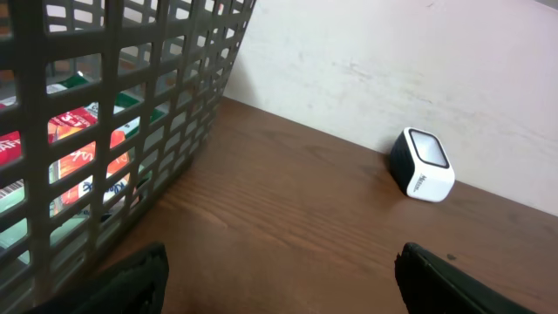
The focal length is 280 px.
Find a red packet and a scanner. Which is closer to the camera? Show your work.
Red packet: at (77, 118), depth ~ 29.0 cm
Scanner: at (422, 164), depth ~ 48.9 cm
Depths: 29.0 < 48.9
Closer: red packet
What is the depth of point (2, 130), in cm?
9.5
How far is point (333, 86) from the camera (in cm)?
58.4
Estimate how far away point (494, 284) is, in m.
0.39
